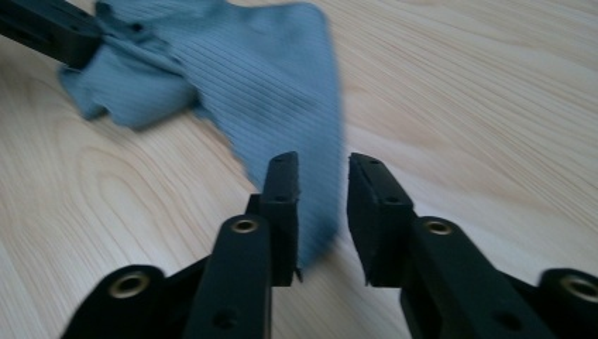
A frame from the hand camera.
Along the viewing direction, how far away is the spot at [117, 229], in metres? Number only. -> 0.133
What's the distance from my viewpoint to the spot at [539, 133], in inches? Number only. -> 5.9
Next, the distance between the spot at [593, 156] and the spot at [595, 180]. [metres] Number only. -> 0.014
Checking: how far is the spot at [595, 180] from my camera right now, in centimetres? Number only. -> 13.6
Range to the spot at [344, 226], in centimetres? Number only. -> 11.7
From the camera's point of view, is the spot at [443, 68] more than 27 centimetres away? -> No.
